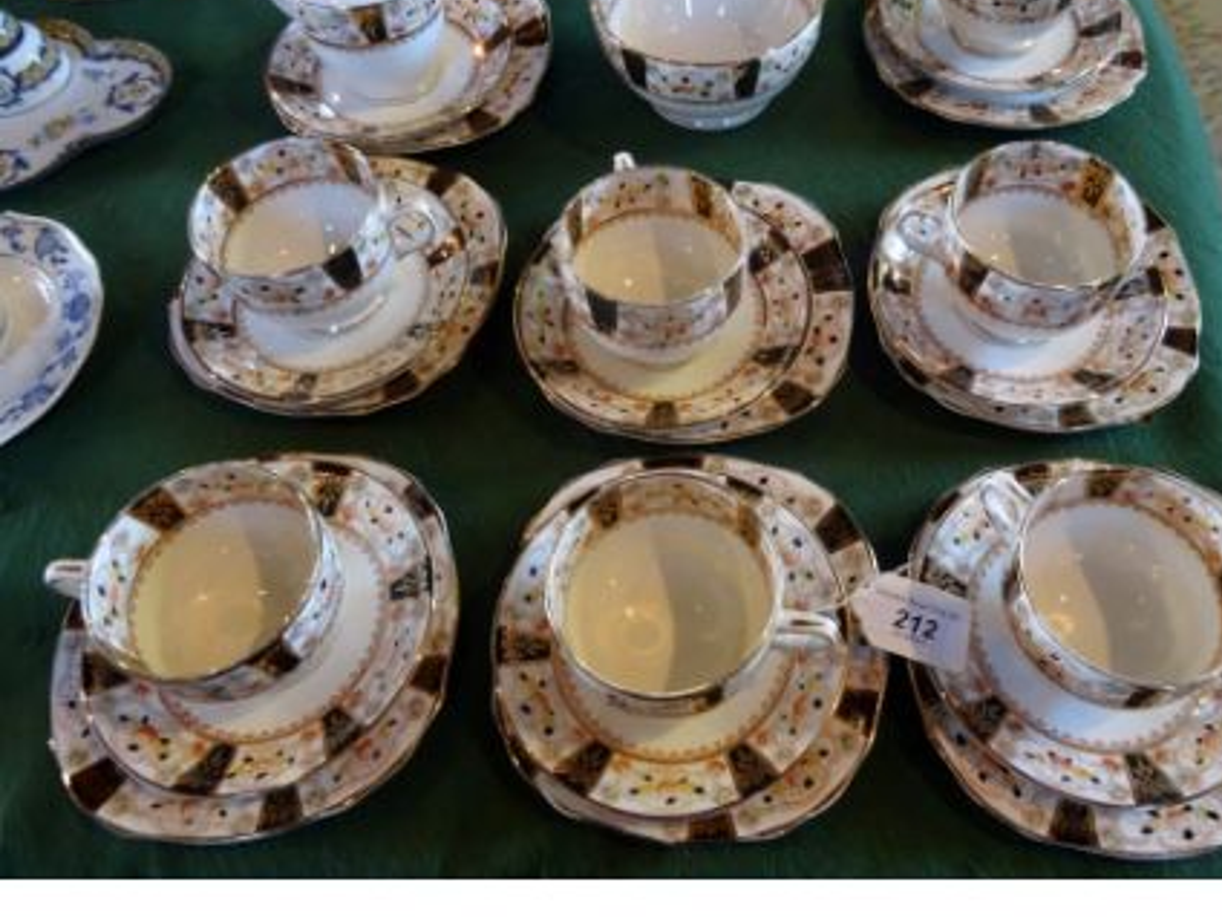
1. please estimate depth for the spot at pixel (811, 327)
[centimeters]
around 69.2 cm
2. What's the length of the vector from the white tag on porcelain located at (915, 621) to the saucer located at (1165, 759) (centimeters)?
around 10.2 cm
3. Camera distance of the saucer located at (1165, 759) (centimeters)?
around 58.3 cm
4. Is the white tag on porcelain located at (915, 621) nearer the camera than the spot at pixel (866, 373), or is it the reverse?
the white tag on porcelain located at (915, 621)
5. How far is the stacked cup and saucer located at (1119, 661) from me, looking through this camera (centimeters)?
around 62.2 cm
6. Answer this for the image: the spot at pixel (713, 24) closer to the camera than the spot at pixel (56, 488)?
no
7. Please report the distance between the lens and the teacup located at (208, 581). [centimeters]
around 63.8 cm
